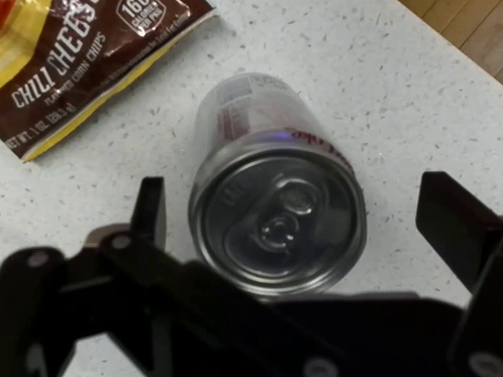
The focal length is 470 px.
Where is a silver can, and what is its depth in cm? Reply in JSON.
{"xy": [278, 207], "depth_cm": 13.6}
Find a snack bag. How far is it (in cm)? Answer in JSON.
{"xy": [40, 8], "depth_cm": 19.5}
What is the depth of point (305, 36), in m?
0.219
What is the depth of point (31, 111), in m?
0.214
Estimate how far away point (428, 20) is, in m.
0.940
